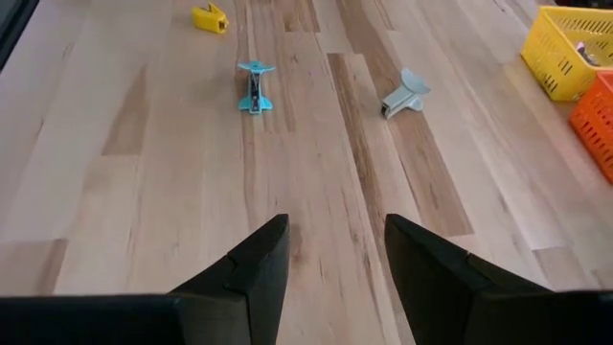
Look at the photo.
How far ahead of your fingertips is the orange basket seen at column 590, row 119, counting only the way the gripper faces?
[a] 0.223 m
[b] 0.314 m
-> a
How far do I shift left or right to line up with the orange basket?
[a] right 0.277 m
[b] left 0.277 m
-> a
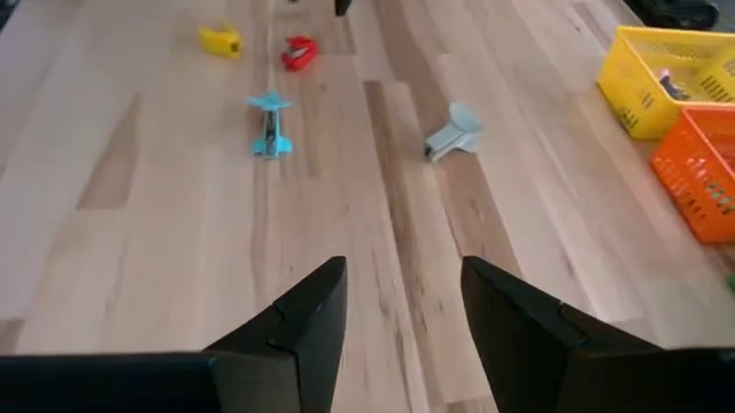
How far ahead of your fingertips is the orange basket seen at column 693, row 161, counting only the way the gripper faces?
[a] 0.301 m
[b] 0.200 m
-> b
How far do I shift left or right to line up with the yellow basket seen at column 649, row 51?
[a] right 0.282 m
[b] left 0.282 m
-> a
